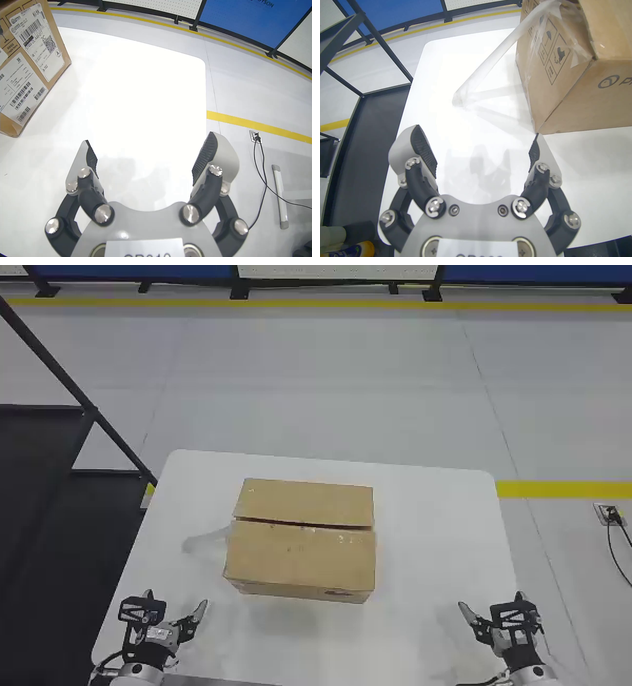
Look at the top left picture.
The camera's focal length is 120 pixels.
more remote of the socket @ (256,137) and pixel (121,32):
pixel (121,32)
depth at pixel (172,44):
5 feet
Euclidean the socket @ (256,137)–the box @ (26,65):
5 feet
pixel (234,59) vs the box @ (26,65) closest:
the box @ (26,65)
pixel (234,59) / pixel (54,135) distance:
7 feet
